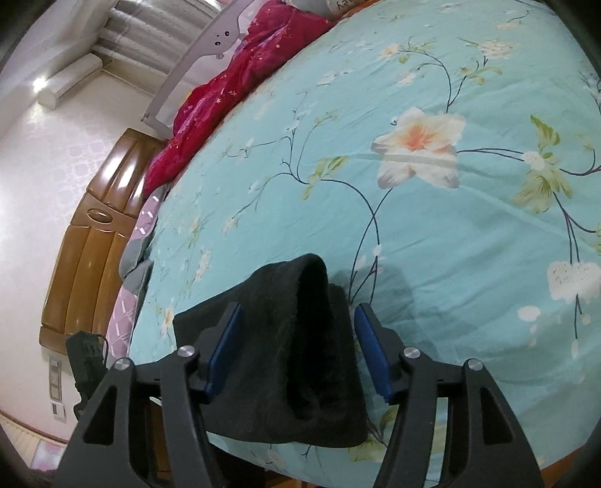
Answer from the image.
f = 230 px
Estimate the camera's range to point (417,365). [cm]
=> That's 6.6 centimeters.
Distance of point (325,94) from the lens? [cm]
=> I'd say 36.4 centimeters.
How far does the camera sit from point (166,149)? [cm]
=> Somewhere near 115.5 centimeters.
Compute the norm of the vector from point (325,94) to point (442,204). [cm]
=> Roughly 33.8 centimeters.
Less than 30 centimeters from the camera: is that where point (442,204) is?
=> Yes.
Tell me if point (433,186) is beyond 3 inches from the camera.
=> Yes.
